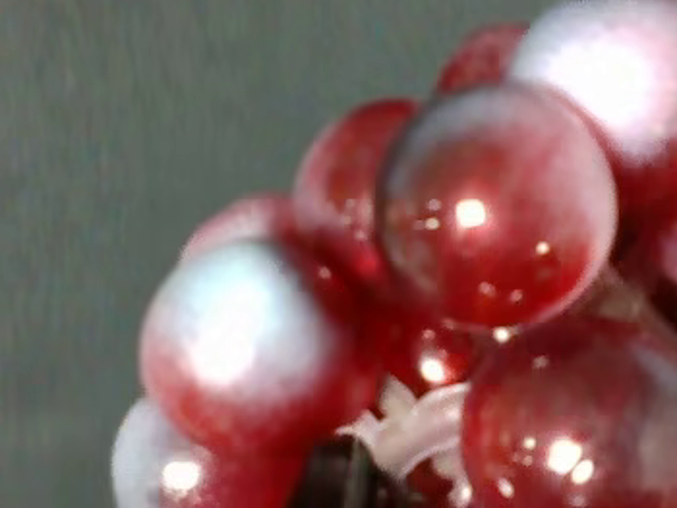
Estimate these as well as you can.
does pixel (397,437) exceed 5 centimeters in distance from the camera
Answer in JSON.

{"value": true}

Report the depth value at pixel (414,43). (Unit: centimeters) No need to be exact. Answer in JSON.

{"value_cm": 22}

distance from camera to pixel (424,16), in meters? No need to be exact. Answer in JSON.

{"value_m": 0.22}

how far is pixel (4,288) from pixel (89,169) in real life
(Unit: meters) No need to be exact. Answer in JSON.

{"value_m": 0.03}

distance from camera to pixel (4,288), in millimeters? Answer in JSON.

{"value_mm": 226}

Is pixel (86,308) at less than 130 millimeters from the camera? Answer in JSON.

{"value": false}

